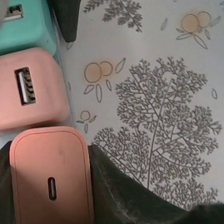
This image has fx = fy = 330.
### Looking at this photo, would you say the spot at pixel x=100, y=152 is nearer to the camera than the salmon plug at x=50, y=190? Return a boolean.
False

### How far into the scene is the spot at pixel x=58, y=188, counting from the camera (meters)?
0.111

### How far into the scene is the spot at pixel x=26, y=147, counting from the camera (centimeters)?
11.0

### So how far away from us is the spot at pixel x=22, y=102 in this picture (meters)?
0.109

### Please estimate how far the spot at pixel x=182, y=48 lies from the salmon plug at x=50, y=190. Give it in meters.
0.116

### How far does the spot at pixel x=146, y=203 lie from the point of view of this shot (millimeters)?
83

